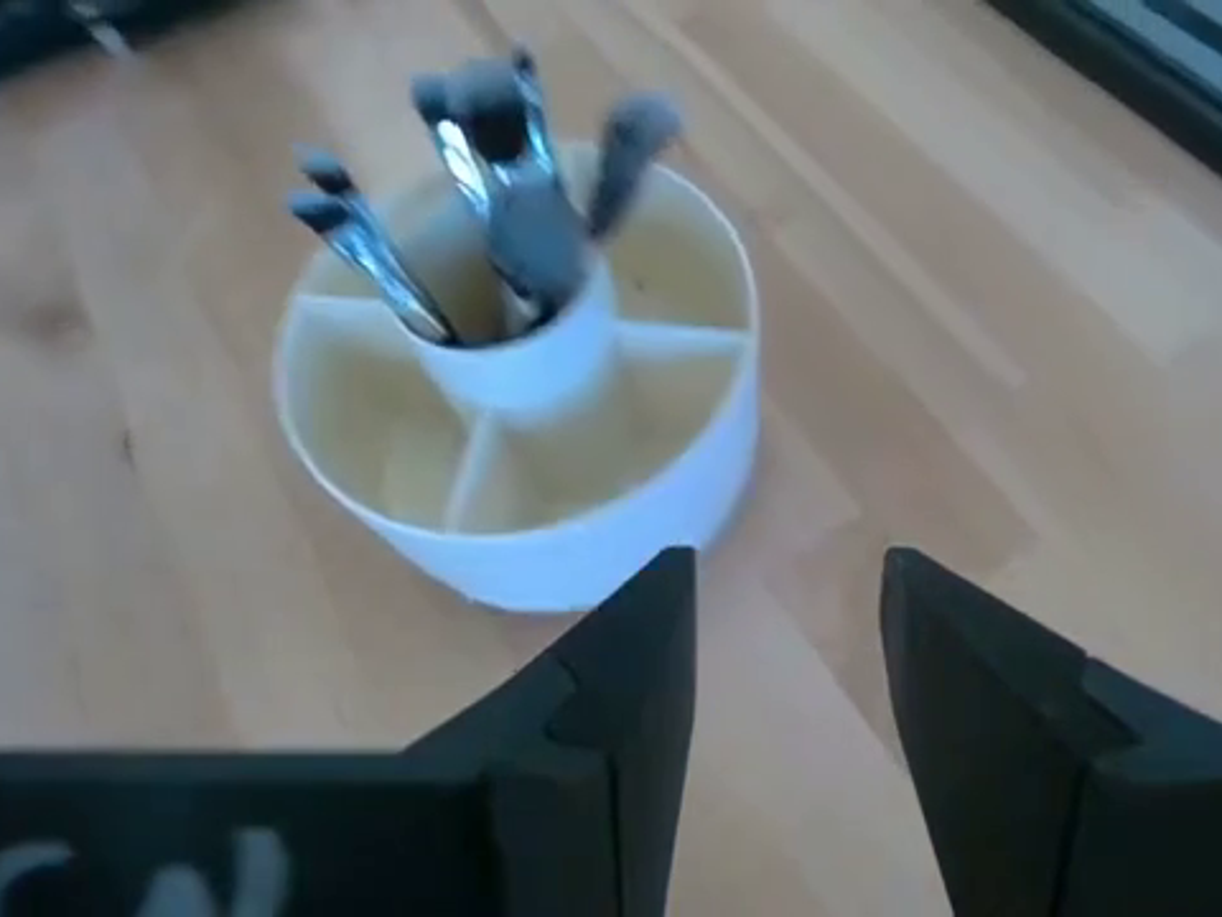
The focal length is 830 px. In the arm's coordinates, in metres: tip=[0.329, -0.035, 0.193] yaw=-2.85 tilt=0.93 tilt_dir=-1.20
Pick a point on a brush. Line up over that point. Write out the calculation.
Brush: pixel (645, 118)
Going straight down, the gripper lands at: (808, 832)
Gap right in the picture: about -0.031 m
Gap up in the picture: about 0.134 m
Picture right, in the arm's axes = (cos(yaw), sin(yaw)) = (cos(-2.85), sin(-2.85)) = (-0.958, -0.287)
Picture up, in the arm's axes = (-sin(yaw), cos(yaw)) = (0.287, -0.958)
Move = gap right * picture right + gap up * picture up = -0.031 * (-0.958, -0.287) + 0.134 * (0.287, -0.958) = (0.068, -0.119) m
New position = tip + move = (0.329, -0.035) + (0.068, -0.119) = (0.397, -0.154) m
Length of the move = sqrt(0.068^2 + (-0.119)^2) = 0.137 m
Already lined up (within 0.02 m)? 0.137 >= 0.02, so no
